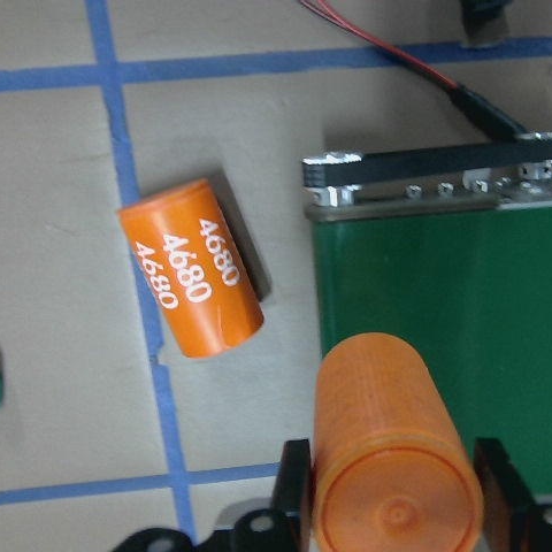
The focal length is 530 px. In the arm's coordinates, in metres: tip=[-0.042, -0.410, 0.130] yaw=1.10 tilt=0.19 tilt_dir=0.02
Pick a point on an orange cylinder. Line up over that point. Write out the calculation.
Orange cylinder: pixel (398, 489)
Where the gripper would land: (390, 469)
Gap right in the picture ≈ -0.002 m
Gap up in the picture ≈ 0.013 m, ignoring height (the point only appears below the landing spot because of the viewpoint)
Picture right, in the arm's axes = (cos(yaw), sin(yaw)) = (cos(1.10), sin(1.10)) = (0.454, 0.891)
Picture up, in the arm's axes = (-sin(yaw), cos(yaw)) = (-0.891, 0.454)
Move = gap right × picture right + gap up × picture up = -0.002 × (0.454, 0.891) + 0.013 × (-0.891, 0.454) = (-0.012, 0.004) m
Target = tip + move = (-0.042, -0.410) + (-0.012, 0.004) = (-0.054, -0.406) m
Length of the move = √((-0.012)² + 0.004²) = 0.013 m
Lined up before the move (within 0.02 m)? 0.013 < 0.02, so yes
